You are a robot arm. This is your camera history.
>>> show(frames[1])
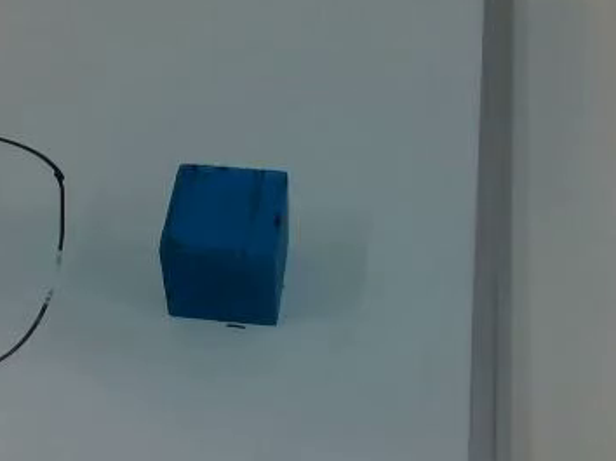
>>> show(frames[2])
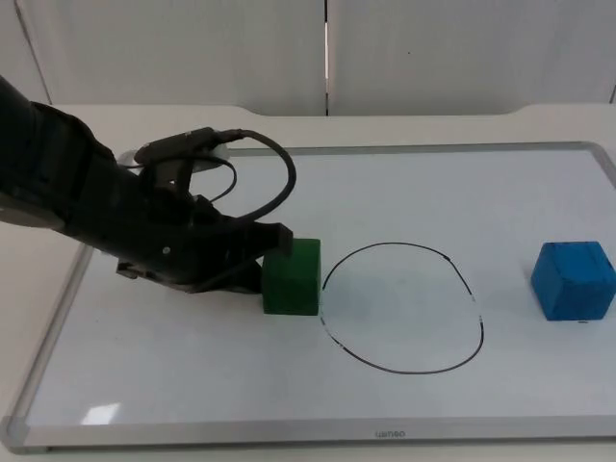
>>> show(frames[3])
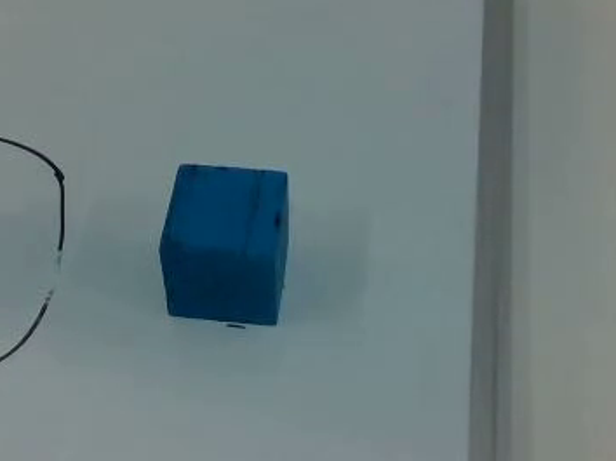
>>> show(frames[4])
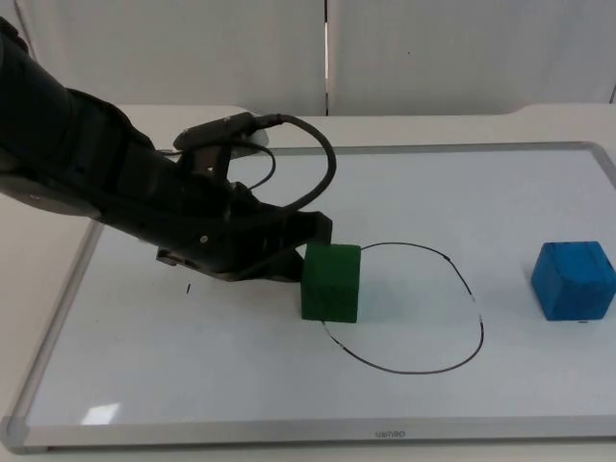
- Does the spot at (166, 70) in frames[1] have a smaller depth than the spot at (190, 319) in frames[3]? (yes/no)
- No.
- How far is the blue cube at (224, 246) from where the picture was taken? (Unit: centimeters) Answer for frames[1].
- 43.4 cm.
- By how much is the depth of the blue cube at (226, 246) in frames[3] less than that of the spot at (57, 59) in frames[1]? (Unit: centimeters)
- 16.1 cm.
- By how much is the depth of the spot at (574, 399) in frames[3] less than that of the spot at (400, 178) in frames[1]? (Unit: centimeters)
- 8.2 cm.
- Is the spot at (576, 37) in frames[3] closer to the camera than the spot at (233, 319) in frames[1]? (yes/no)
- No.
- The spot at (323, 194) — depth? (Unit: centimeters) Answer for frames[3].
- 52.5 cm.
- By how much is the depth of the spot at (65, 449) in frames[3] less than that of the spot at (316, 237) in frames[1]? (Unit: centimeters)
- 8.1 cm.
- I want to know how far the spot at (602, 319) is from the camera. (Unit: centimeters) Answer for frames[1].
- 48.0 cm.
